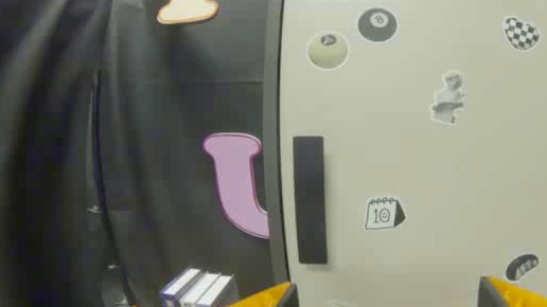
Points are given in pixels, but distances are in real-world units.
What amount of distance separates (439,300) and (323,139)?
0.843ft

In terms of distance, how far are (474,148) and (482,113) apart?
44 millimetres

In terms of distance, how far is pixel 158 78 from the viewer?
872 millimetres

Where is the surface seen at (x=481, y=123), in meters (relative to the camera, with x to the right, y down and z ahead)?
(0.213, -0.037, 0.311)

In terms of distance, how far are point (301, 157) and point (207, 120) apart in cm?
54.4

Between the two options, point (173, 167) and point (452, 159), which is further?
point (173, 167)

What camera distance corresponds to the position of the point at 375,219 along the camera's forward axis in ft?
1.156

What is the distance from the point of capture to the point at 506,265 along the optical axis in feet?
1.032

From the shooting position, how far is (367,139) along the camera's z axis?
13.68 inches

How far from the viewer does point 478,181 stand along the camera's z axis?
317 mm

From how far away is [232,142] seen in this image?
0.845 metres

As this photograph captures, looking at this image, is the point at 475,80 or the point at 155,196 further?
the point at 155,196

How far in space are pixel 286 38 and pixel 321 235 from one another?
24.7 centimetres

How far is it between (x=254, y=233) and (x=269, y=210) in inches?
19.19

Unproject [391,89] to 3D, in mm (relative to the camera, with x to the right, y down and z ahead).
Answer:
(119, -77, 337)

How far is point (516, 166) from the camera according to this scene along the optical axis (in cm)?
30.3

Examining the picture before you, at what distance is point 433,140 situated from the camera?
328mm

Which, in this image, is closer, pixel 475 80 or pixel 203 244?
pixel 475 80

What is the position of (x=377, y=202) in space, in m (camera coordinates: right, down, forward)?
(0.108, 0.060, 0.350)

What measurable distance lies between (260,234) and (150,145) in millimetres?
383

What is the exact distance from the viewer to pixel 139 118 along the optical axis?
879 millimetres
